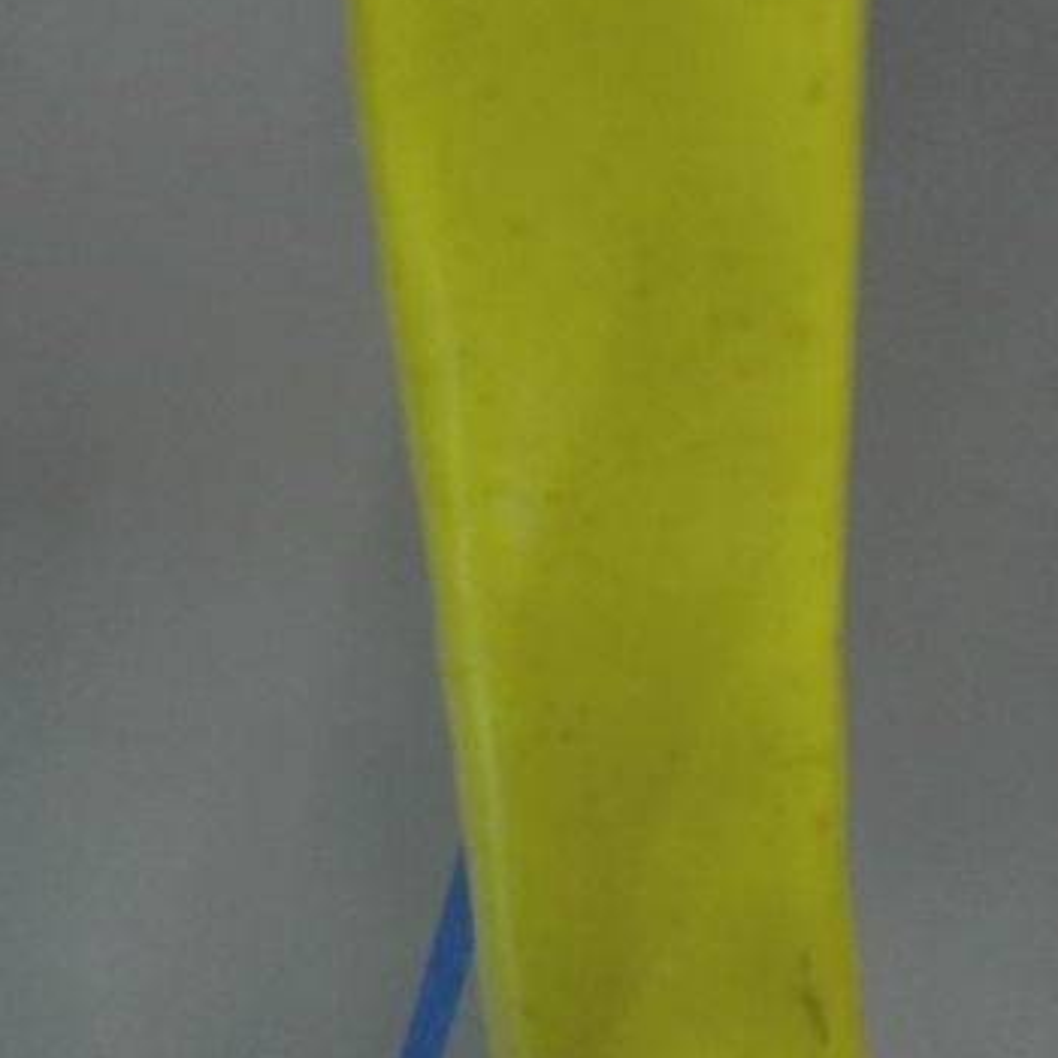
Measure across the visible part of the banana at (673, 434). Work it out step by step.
Actual size: about 3.5 cm
Edge pixels: (411, 436), (843, 433)
Size in the image = sqrt((843 - 411)^2 + (436 - 433)^2) = 432 px
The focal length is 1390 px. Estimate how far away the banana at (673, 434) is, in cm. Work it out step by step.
Distance from the camera = focal length * actual size / size in the image = 1390 * 3.5 / 432 = 11.3 cm
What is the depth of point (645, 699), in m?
0.115
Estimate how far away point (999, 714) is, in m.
0.282
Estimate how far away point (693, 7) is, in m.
0.106
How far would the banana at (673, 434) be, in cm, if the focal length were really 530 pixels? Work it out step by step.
Distance from the camera = focal length * actual size / size in the image = 530 * 3.5 / 432 = 4.3 cm
